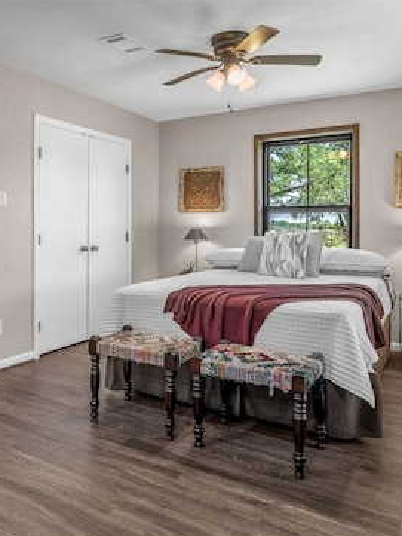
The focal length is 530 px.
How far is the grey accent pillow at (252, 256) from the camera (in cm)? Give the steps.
Edges: (254, 236), (247, 272)
Real size ≈ 32.5 cm
Size in the image = √((254 - 247)² + (272 - 236)²) = 37 px
Depth = focal length · real size / size in the image = 530 · 32.5 / 37 = 465.5 cm
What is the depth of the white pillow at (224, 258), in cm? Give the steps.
Edges: (204, 257), (241, 257)
Real size ≈ 35.0 cm
Size in the image = 241 - 204 = 37 px
Depth = focal length · real size / size in the image = 530 · 35.0 / 37 = 501.4 cm
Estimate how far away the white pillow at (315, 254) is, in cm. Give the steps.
Edges: (315, 230), (313, 277)
Real size ≈ 37.5 cm
Size in the image = √((315 - 313)² + (277 - 230)²) = 47 px
Depth = focal length · real size / size in the image = 530 · 37.5 / 47 = 422.9 cm
